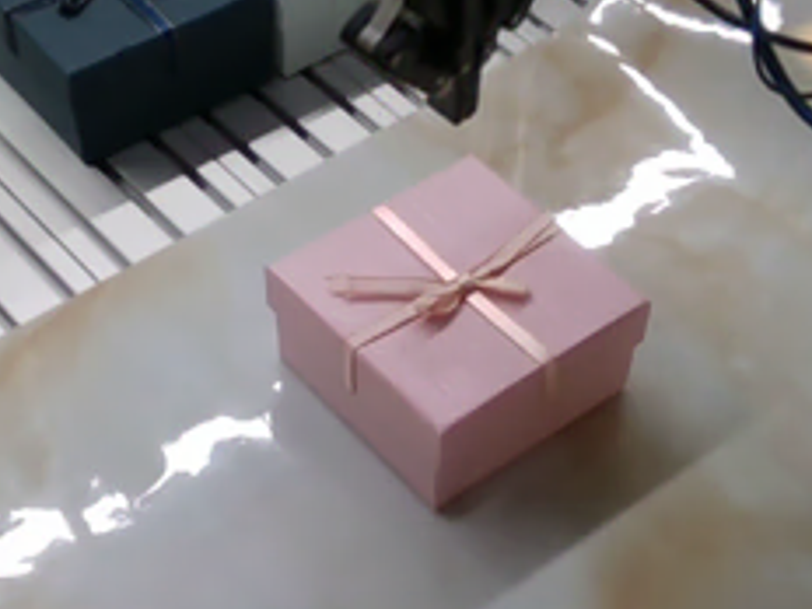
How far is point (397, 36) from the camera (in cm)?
69.1
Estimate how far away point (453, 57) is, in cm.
72.7
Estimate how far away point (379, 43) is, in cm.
67.8
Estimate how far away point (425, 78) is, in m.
0.720
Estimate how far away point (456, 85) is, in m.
0.755
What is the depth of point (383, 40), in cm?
67.9
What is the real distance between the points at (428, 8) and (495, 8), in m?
0.042
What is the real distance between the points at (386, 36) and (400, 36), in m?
0.011
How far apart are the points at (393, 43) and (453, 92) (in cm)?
8.5
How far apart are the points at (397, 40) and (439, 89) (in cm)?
7.5
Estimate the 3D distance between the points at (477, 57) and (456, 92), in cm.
2.1
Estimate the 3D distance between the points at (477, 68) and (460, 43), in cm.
4.1
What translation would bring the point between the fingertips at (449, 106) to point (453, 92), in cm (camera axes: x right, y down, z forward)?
0.1, -0.2, -2.2
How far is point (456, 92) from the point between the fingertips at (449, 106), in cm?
2.4
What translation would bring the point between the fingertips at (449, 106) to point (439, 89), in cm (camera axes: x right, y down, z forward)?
-0.5, -0.2, -2.8
